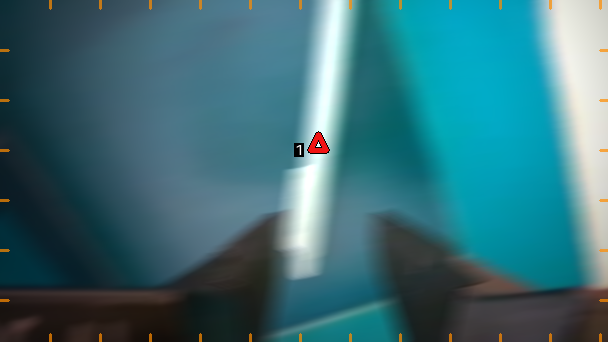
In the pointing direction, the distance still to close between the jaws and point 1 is 2.6 cm.
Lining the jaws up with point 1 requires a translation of 0.5 cm to the left and 2.4 cm up.
